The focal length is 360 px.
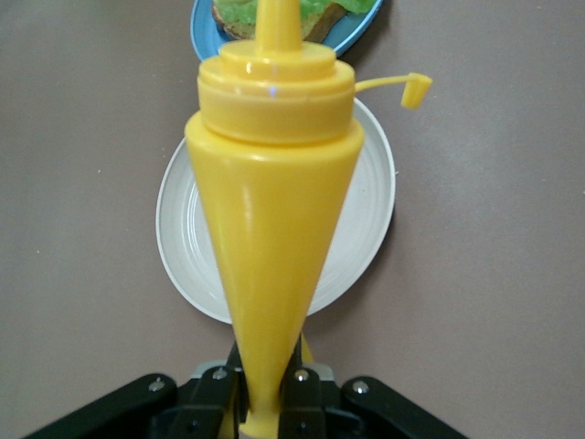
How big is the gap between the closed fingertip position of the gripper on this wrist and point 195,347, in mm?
148

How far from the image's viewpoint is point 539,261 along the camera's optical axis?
0.21 metres

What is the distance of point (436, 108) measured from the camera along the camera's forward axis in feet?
0.87

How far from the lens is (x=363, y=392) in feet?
0.35

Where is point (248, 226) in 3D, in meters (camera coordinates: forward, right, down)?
(0.080, -0.010, 0.001)

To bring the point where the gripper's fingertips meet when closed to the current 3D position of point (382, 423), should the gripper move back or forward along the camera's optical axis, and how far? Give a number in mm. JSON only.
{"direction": "back", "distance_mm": 69}

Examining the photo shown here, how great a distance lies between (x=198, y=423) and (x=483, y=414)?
18.9cm

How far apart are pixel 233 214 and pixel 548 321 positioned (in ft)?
0.71

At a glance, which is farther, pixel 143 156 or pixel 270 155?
pixel 143 156

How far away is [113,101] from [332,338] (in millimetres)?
361

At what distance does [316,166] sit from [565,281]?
0.693ft

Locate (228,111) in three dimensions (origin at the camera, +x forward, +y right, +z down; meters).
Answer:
(0.071, -0.013, -0.022)

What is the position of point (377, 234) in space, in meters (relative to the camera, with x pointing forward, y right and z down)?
(0.233, 0.055, 0.009)

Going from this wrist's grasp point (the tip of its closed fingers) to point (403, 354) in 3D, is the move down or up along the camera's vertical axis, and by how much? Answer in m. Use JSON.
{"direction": "down", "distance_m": 0.027}

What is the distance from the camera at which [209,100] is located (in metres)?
0.07

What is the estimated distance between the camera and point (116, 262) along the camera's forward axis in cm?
34.1

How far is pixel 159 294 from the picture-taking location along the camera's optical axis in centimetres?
31.3

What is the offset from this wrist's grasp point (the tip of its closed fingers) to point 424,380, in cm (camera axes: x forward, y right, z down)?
(5.7, 9.3, 4.0)

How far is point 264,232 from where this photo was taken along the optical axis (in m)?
0.08

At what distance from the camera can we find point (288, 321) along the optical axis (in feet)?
0.33

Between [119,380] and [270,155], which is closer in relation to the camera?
[270,155]

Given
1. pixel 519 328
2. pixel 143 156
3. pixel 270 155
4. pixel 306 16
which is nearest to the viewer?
pixel 270 155

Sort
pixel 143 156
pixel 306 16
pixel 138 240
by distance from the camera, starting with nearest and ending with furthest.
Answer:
1. pixel 306 16
2. pixel 138 240
3. pixel 143 156

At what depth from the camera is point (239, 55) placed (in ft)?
0.23

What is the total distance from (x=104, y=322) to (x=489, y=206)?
13.25 inches

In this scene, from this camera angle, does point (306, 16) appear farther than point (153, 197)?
No

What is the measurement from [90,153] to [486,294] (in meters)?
0.41
